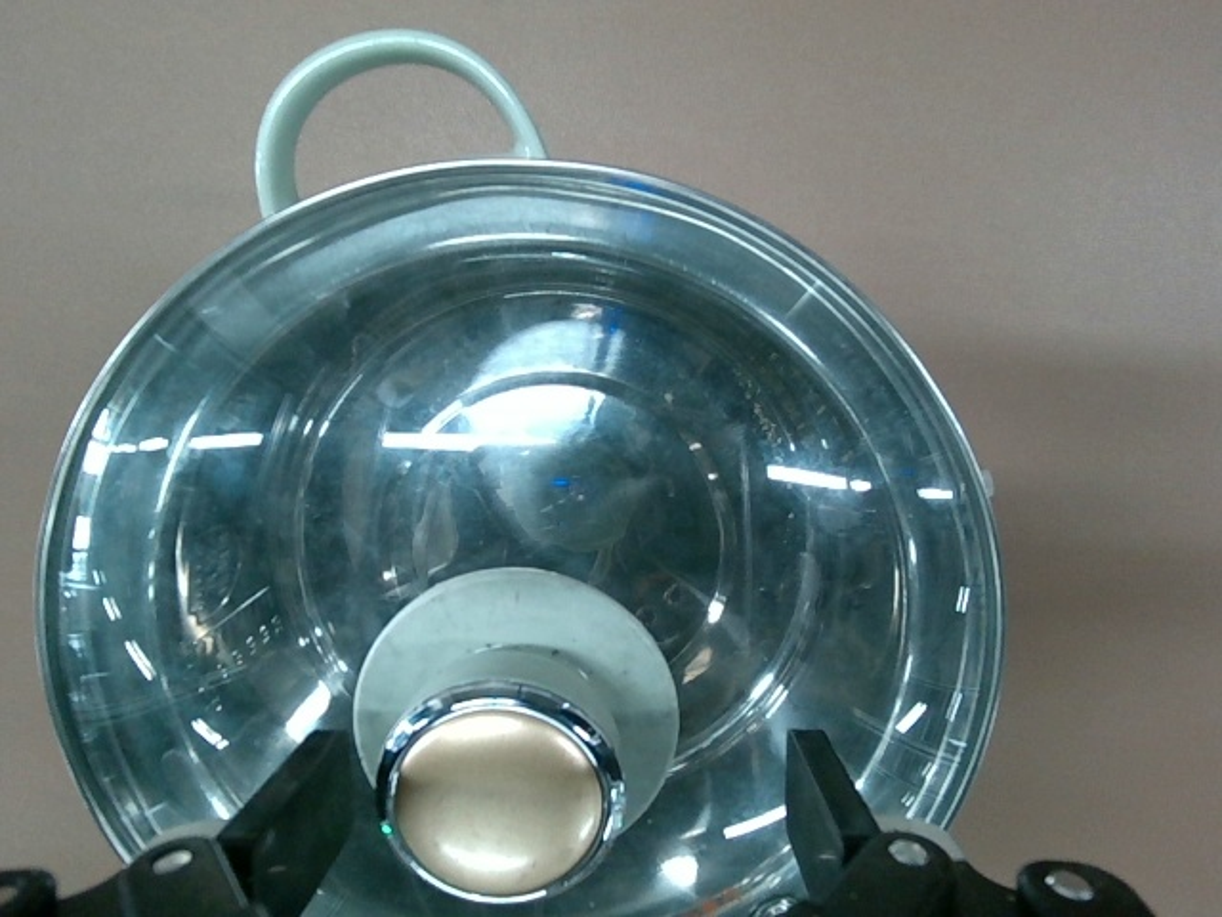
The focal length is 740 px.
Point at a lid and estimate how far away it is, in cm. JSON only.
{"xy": [579, 373], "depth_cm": 19.1}
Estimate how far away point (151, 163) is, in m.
0.29
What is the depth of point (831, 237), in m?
0.30
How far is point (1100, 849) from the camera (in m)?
0.35
